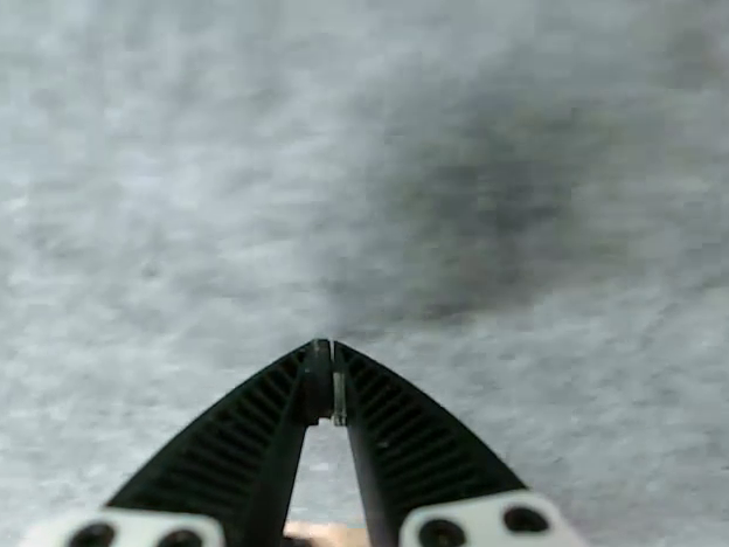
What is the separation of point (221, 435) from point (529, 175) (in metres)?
0.08

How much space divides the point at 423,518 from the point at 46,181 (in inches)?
3.68

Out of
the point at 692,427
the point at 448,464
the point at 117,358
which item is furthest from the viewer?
the point at 692,427

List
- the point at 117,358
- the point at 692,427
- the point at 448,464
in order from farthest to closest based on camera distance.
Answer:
the point at 692,427 → the point at 117,358 → the point at 448,464

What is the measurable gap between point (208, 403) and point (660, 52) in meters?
0.13

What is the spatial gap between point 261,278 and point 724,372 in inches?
5.14

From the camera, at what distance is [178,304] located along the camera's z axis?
125 millimetres

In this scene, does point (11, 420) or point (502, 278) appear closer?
point (502, 278)

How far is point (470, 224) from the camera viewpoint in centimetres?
11.7

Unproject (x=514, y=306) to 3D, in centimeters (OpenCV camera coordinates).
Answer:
(3.7, 0.8, 13.2)

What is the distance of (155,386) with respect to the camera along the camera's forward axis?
142 millimetres

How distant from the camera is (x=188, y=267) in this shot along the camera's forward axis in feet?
0.39

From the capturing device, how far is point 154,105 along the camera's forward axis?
3.79 inches

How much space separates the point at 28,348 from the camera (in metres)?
0.13

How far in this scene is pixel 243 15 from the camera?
8.8 centimetres

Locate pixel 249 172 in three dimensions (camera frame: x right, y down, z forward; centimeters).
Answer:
(-2.3, -2.0, 10.6)

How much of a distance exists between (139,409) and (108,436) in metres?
0.02

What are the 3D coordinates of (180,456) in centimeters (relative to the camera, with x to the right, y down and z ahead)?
(-3.1, 3.1, 9.1)

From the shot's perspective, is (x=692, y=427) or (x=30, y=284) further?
(x=692, y=427)

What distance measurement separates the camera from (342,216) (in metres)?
0.11

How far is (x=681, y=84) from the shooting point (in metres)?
0.10

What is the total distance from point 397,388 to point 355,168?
0.04 m
